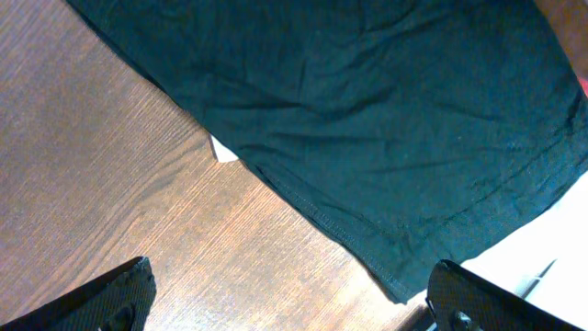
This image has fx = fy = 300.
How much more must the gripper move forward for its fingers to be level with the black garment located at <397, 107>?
About 9.1 inches
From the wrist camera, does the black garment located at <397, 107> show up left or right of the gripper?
Right
